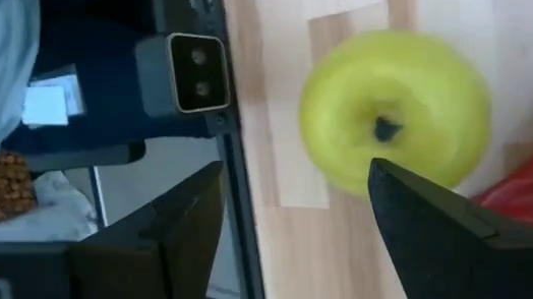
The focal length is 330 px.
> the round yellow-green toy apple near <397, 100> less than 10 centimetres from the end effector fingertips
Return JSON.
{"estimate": true}
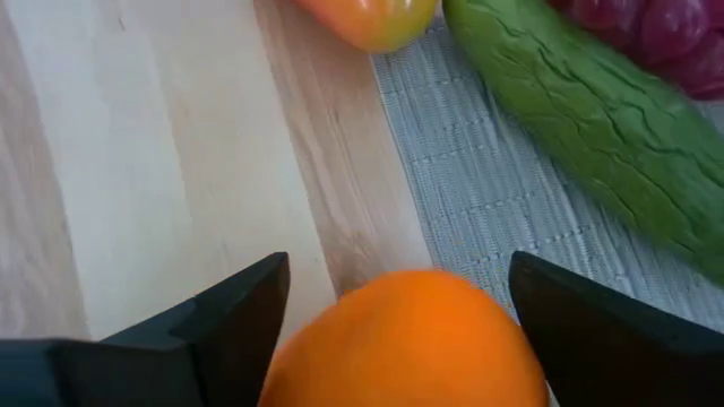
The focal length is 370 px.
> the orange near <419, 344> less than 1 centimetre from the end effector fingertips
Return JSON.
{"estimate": false}
